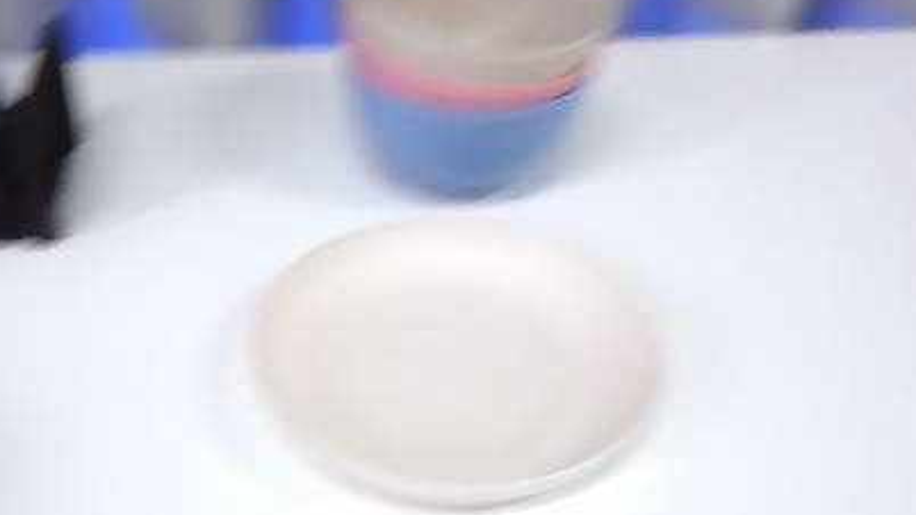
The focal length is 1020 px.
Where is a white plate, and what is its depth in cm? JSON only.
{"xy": [459, 358], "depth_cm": 52.3}
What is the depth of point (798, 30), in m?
0.842
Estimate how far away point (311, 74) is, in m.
0.761
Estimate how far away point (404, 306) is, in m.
0.551
